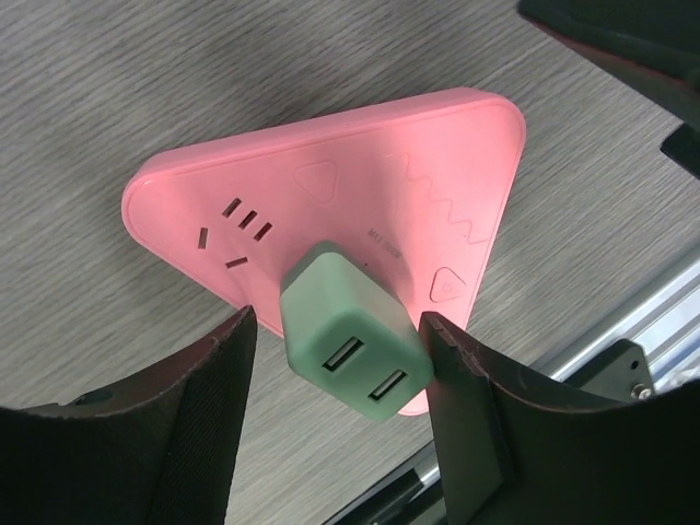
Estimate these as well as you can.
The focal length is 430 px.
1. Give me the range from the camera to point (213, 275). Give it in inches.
5.4 inches
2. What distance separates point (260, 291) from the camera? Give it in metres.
0.143 metres
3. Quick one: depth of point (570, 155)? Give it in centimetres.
21.4 centimetres
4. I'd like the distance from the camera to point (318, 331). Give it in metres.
0.110 metres
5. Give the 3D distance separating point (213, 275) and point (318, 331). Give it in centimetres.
4.7 centimetres
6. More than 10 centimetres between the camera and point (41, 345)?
yes
